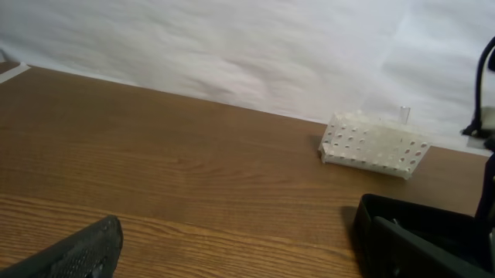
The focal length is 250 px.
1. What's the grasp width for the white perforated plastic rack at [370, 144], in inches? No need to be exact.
4
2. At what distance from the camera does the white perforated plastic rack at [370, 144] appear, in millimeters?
461
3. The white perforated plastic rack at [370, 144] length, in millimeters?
185
